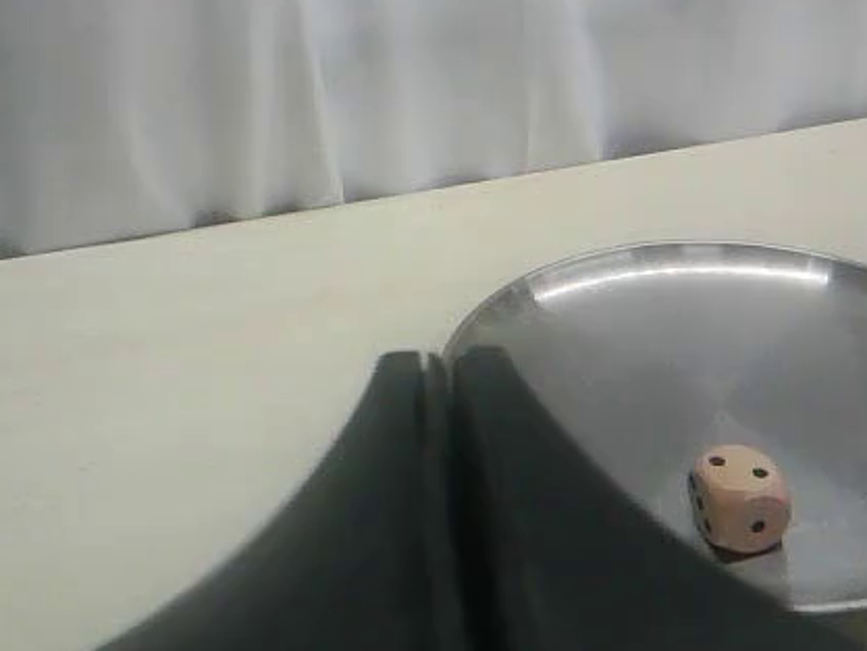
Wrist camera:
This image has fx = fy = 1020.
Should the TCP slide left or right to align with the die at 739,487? Right
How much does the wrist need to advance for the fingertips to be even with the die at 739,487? About 0.206 m
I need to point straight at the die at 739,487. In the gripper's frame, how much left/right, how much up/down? 0.104 m to the right, then 0.154 m down
